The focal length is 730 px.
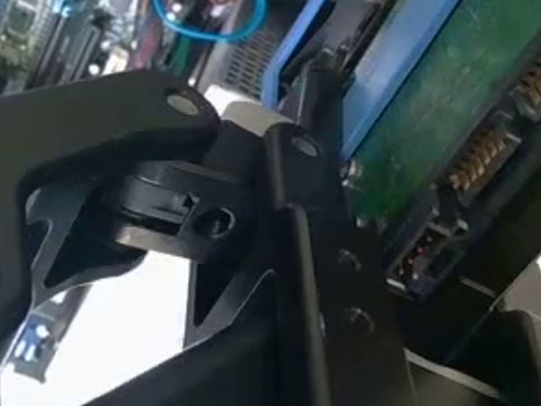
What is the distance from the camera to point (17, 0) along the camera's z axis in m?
0.443

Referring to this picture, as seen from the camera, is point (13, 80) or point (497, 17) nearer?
point (497, 17)

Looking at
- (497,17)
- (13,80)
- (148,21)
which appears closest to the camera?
(497,17)

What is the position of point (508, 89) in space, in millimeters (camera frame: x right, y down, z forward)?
(33, -16, 98)

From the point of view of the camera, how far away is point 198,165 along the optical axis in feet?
0.353

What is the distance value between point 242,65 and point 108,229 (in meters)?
0.232

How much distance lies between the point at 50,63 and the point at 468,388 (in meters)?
0.418

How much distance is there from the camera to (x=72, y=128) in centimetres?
9.3

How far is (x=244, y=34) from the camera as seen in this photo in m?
0.335

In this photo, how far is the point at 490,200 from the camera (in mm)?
101

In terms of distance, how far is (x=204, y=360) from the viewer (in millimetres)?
79

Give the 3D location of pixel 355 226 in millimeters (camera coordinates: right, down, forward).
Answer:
(11, 3, 98)

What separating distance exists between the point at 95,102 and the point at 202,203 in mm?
20

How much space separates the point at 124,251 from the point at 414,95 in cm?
5.5

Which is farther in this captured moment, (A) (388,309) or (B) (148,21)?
(B) (148,21)

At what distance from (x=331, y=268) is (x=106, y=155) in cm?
3.1

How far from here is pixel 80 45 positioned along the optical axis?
1.491 ft

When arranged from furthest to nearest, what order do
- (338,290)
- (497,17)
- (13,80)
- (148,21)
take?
(13,80) > (148,21) > (497,17) > (338,290)

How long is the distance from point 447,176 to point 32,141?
0.187 ft

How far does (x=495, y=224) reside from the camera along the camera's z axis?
10.2 cm

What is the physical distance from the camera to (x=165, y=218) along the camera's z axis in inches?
4.18

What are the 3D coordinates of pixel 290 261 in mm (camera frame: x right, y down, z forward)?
(3, 7, 88)

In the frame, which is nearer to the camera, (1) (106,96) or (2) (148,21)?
(1) (106,96)
